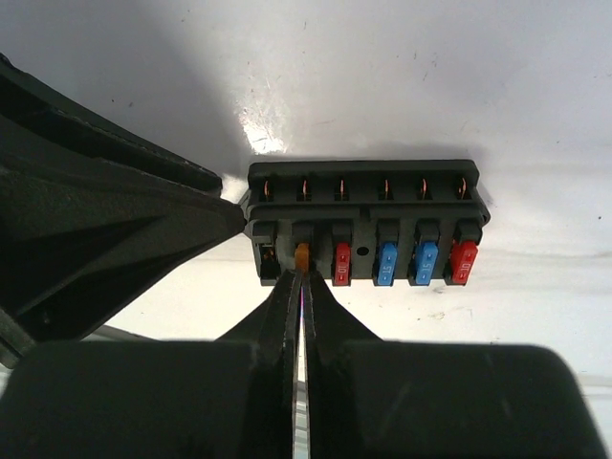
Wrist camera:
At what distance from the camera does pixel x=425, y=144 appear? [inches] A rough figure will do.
roughly 6 in
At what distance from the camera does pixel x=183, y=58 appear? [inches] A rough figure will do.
roughly 5 in
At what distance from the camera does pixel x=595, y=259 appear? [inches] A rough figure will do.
roughly 7 in
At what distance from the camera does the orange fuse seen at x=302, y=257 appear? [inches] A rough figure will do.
roughly 6 in
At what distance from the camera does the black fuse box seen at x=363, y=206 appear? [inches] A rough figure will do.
roughly 6 in
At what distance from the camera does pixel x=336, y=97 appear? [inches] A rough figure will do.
roughly 6 in
